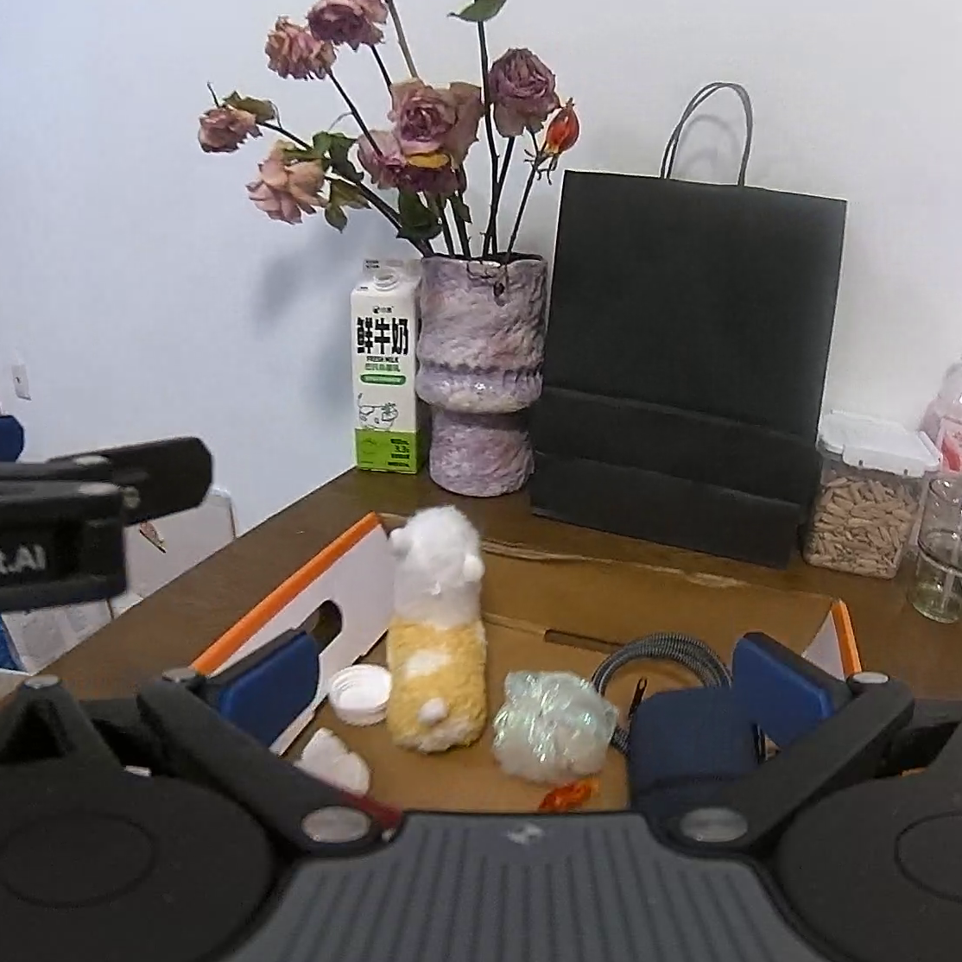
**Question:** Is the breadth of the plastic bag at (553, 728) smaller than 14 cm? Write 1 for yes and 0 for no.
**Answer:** 1

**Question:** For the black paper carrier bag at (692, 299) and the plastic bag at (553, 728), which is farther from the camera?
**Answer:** The black paper carrier bag

